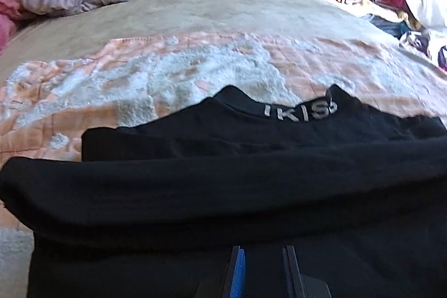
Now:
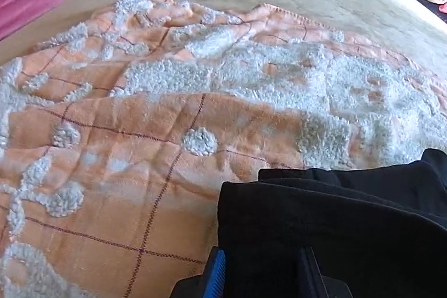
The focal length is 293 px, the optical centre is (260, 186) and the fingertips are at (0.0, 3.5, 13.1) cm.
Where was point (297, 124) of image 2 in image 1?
[114, 109]
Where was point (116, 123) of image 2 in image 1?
[11, 146]
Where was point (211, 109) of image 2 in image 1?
[59, 120]
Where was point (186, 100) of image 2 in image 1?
[44, 120]
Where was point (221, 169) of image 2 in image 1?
[68, 150]
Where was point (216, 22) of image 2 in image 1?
[73, 68]
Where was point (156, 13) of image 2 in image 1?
[33, 77]
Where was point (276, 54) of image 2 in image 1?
[113, 74]
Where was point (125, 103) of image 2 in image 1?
[14, 134]
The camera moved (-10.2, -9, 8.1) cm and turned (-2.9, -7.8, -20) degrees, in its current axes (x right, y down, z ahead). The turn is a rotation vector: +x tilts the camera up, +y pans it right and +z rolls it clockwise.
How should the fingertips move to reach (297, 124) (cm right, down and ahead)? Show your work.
Same point in image 1: (114, 109)
Lens distortion: too large to triangulate
Depth by eye ~ 19.9 cm
Right of the camera = (x - centre x) * depth / focal length = (297 - 260) * 19.9 / 293 = 2.5 cm
Down from the camera = (y - centre y) * depth / focal length = (124 - 186) * 19.9 / 293 = -4.2 cm
From the fingertips = (right, down, depth) - fingertips = (2.5, -4.2, 19.9) - (0.0, 3.5, 13.1) = (2.5, -7.7, 6.8) cm
Would the fingertips close on that exact spot? no
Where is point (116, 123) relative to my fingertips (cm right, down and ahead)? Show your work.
Same point in image 1: (11, 146)
Lens distortion: too large to triangulate
Depth by eye ~ 15.7 cm
Right of the camera ~ -8.6 cm
Down from the camera ~ -3.7 cm
From the fingertips = (right, down, depth) - fingertips = (-8.6, -3.7, 15.7) - (0.0, 3.5, 13.1) = (-8.6, -7.2, 2.6) cm
Would the fingertips close on that exact spot? no
